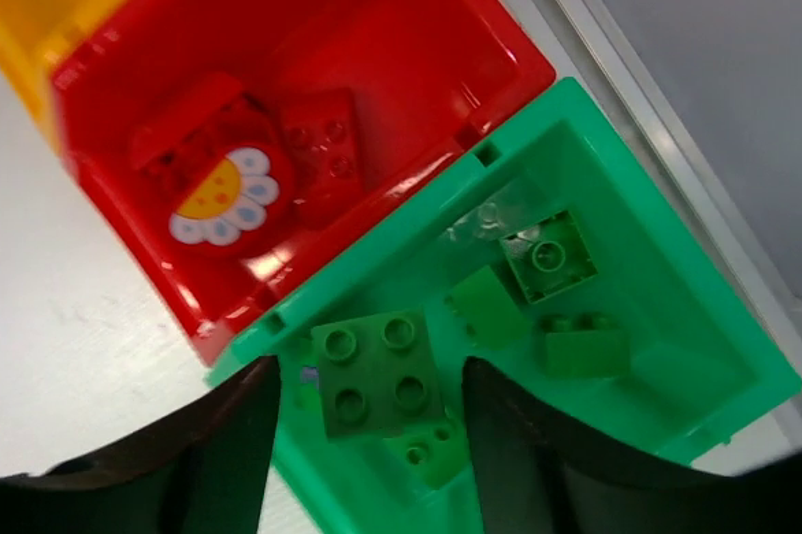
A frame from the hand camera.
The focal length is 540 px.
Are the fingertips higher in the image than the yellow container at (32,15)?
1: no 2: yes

1: no

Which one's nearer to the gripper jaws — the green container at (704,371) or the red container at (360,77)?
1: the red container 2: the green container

2: the green container

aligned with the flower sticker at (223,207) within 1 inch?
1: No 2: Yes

1: No

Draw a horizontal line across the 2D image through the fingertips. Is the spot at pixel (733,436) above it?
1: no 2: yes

1: no

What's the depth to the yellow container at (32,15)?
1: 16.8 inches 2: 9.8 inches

2: 9.8 inches

